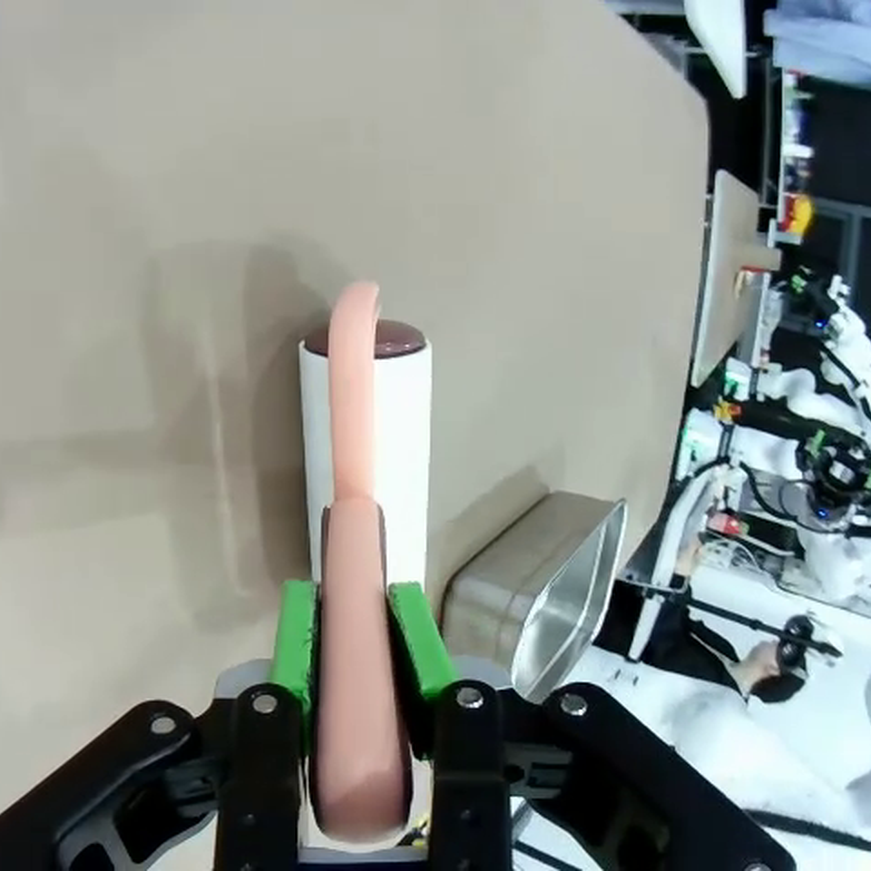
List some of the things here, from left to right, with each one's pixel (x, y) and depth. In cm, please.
- white cylindrical container: [403, 358], 20.6 cm
- metal rectangular container: [534, 599], 33.4 cm

